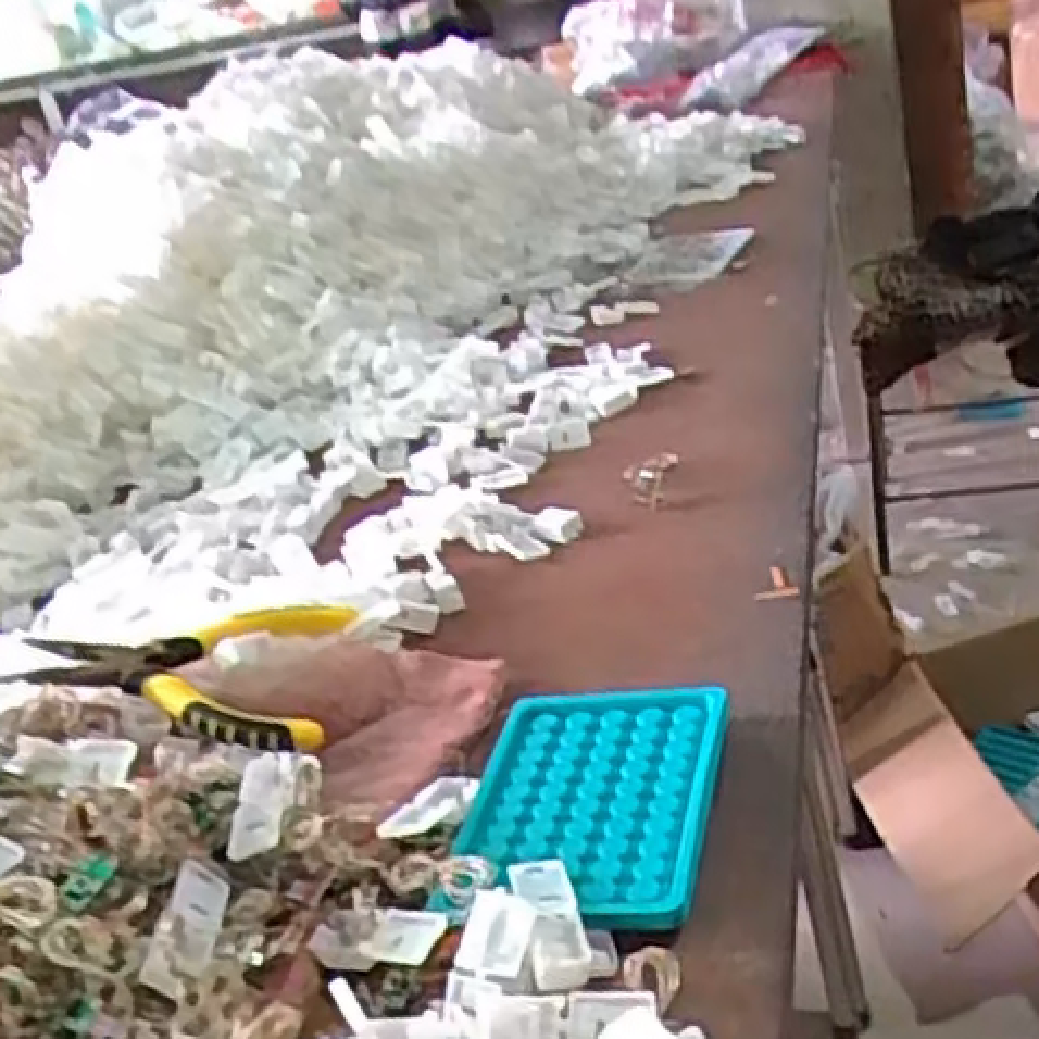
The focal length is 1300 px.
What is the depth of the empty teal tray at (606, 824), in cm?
50.9
